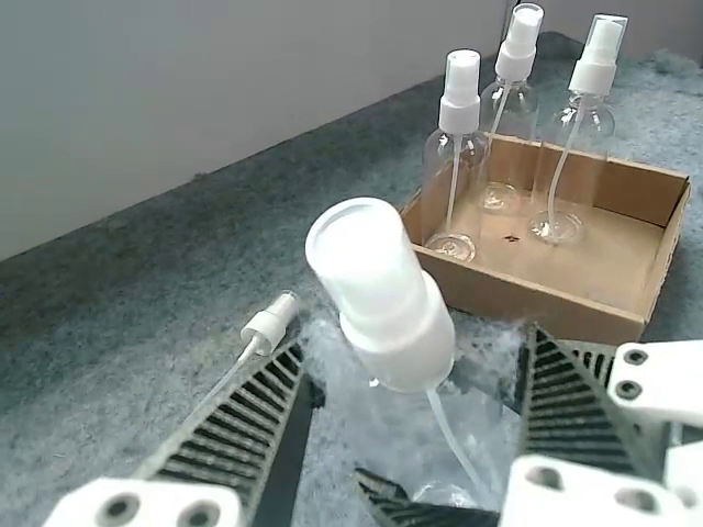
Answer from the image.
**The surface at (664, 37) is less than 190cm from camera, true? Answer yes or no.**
yes

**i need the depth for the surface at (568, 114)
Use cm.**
approximately 30.5cm

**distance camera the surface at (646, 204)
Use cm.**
approximately 35.7cm

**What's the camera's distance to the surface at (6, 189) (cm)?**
approximately 37.6cm

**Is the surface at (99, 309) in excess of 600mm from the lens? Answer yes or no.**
no

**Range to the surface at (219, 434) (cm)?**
approximately 8.7cm

